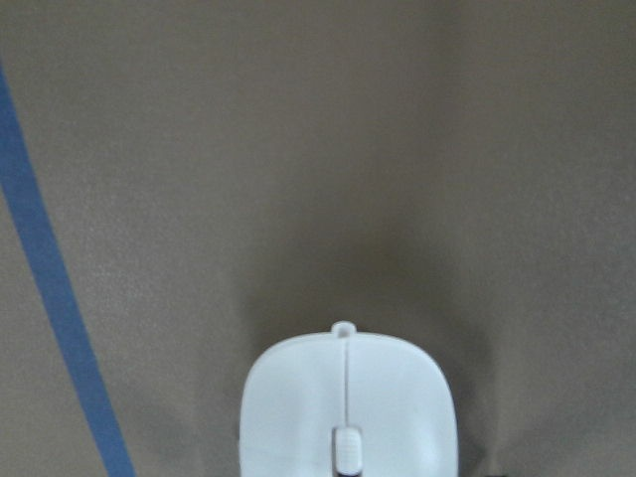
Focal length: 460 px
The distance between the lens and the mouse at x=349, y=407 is 5.1 in.
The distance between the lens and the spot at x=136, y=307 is 5.4 in.
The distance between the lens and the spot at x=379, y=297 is 5.1 in.
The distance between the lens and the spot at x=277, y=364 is 5.1 in.
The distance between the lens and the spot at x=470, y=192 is 4.5 in.
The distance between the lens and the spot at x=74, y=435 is 6.3 in.
